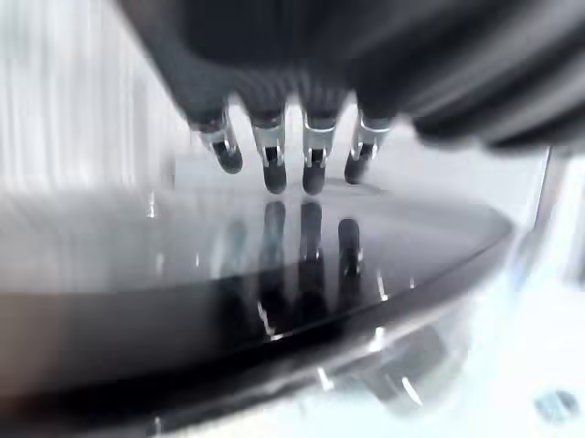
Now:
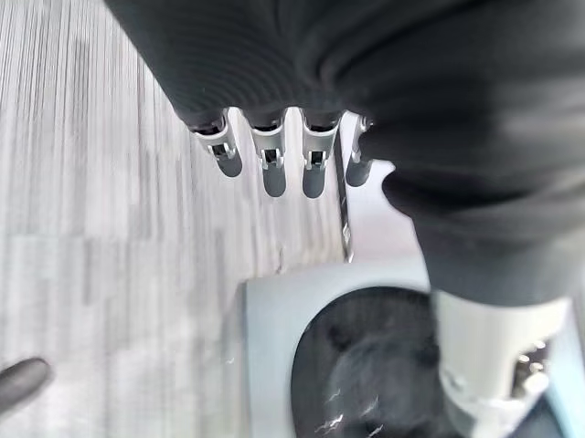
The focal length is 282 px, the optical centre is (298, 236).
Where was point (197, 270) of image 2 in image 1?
[102, 127]
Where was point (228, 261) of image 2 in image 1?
[148, 123]
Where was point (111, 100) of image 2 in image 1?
out of view
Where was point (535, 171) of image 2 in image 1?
moved
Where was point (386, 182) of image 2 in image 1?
on the gripper
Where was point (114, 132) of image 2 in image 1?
out of view
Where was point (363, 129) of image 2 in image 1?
on the gripper
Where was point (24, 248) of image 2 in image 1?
out of view
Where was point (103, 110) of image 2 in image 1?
out of view
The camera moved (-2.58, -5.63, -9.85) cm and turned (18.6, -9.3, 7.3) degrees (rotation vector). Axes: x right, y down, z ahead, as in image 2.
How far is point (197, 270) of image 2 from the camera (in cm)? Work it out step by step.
Match in image 1: (102, 127)
Lens distortion: small
With the camera's turn undone = (102, 127) rotated by (-18.6, 9.3, -7.3) degrees = (166, 248)
Shift in x = 166 − 197 = -31 px
Pixels from centre = 166 − 298 = -132 px
Depth = (focal length × move right − pixels from centre × move ahead) ÷ shift = (282 × (-2.58) − (-132) × (-9.85)) ÷ (-31) = (-727.56 − 1300.2) ÷ (-31) = -2027.76 ÷ (-31) = 65.4 cm
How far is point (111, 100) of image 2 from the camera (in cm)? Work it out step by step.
Match in image 1: out of view, so can't triangulate
Depth ≈ 57.7 cm
